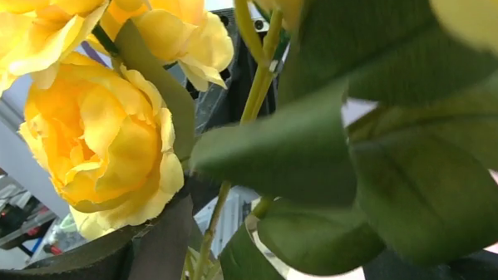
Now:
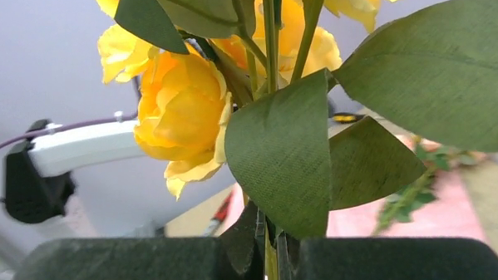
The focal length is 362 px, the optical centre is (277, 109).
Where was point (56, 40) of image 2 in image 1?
hidden
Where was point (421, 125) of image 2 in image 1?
moved
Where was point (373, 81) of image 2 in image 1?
moved
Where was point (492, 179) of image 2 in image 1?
out of view
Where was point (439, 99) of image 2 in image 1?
moved
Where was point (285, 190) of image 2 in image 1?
moved
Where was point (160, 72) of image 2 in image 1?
moved
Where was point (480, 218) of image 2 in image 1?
out of view
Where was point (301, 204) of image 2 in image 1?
moved
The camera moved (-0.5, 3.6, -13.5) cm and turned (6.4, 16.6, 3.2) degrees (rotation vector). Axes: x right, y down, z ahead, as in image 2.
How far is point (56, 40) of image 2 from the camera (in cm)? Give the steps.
Same point in image 1: hidden, so can't triangulate
Estimated depth: about 74.2 cm
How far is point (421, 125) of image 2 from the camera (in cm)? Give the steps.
Same point in image 1: it moved, so can't triangulate
Estimated depth: about 7.9 cm
